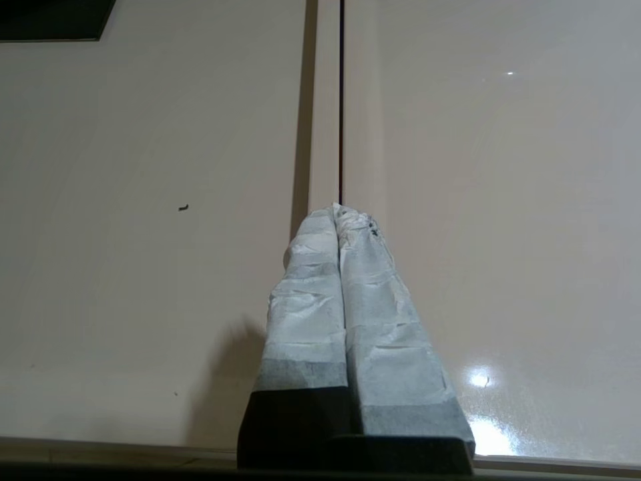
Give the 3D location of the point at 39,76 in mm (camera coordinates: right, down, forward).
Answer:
(-203, -118, 295)

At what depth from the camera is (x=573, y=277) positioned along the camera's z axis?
0.223 metres

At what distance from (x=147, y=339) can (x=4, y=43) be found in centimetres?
27.3

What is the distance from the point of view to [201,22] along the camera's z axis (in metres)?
0.321

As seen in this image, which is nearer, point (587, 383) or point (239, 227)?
point (587, 383)

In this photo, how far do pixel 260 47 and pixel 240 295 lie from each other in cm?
18.8

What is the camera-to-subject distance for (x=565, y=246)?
23.4 centimetres

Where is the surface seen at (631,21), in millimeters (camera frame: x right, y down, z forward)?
(221, -157, 312)

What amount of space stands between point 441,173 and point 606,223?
3.64 inches

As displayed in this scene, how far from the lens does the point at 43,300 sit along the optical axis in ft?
0.722

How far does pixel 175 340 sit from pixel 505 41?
0.959ft

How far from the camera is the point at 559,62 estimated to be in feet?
0.966

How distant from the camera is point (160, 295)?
222 millimetres

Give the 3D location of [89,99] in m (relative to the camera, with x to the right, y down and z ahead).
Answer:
(-0.160, -0.097, 0.285)

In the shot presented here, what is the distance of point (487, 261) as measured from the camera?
23.0 centimetres

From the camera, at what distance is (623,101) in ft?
0.916

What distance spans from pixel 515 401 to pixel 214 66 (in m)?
0.275

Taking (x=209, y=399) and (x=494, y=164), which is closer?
(x=209, y=399)

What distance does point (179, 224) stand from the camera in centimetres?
24.2

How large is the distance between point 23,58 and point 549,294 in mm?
383

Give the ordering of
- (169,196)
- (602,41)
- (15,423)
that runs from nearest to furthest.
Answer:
1. (15,423)
2. (169,196)
3. (602,41)

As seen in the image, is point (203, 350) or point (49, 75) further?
point (49, 75)

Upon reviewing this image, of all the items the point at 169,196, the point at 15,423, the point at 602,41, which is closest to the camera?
the point at 15,423
